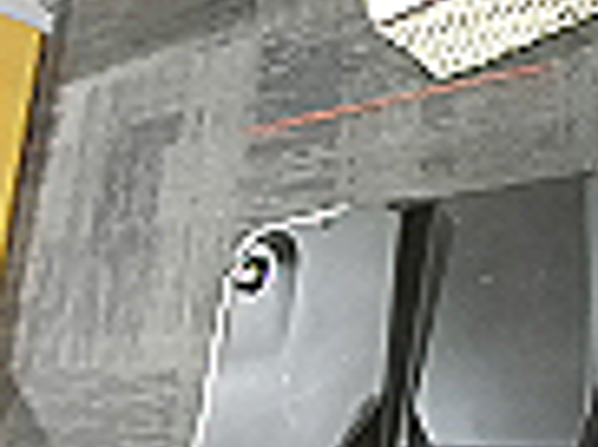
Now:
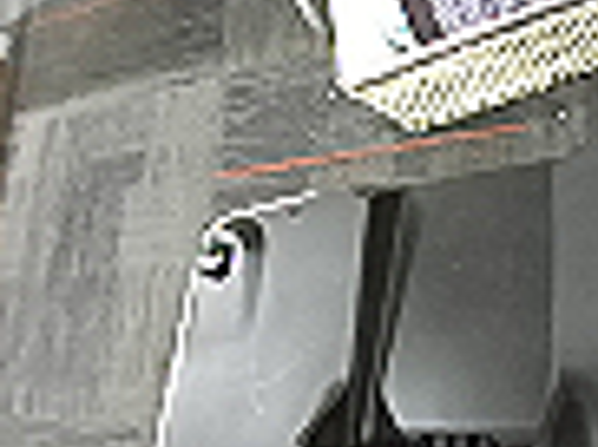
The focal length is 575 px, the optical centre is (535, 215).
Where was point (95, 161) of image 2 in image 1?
[135, 123]
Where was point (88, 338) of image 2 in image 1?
[129, 290]
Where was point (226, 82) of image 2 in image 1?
[259, 42]
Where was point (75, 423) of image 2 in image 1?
[117, 371]
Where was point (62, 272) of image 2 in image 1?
[104, 230]
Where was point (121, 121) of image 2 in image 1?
[160, 85]
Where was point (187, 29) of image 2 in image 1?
out of view
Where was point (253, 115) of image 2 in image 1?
[285, 70]
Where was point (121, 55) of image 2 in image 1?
[159, 23]
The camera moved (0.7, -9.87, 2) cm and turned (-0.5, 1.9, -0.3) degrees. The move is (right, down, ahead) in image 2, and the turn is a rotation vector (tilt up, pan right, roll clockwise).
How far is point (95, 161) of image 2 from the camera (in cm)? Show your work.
Match in image 1: (135, 123)
Lens distortion: small
Corrected for the turn = (135, 123) rotated by (0.5, -1.9, 0.3) degrees = (106, 113)
Shift in y = 113 - 161 = -48 px
Pixels from centre = 113 - 215 = -102 px
Depth = (focal length * move down - pixels from centre * move ahead) / shift = (575 * (-9.87) - (-102) * 2) / (-48) = (-5675.25 - (-204)) / (-48) = -5471.25 / (-48) = 114.0 cm
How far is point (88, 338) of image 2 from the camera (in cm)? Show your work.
Match in image 1: (129, 290)
Lens distortion: small
Corrected for the turn = (129, 290) rotated by (0.5, -1.9, 0.3) degrees = (100, 284)
Shift in y = 284 - 338 = -54 px
Pixels from centre = 284 - 215 = 69 px
Depth = (focal length * move down - pixels from centre * move ahead) / shift = (575 * (-9.87) - 69 * 2) / (-54) = (-5675.25 - 138) / (-54) = -5813.25 / (-54) = 107.7 cm
